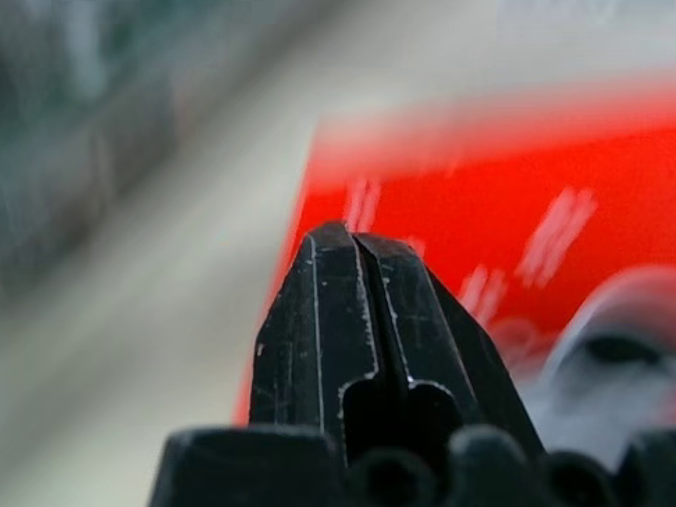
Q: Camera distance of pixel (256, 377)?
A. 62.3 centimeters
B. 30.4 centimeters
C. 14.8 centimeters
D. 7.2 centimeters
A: D
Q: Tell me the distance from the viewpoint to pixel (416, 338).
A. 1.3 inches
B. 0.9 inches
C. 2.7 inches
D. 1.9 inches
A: C
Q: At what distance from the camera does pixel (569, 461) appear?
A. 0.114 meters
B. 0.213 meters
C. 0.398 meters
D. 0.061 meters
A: D
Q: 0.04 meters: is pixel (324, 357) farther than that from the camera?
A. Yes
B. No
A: A
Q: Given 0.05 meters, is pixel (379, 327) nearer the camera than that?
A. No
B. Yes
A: A
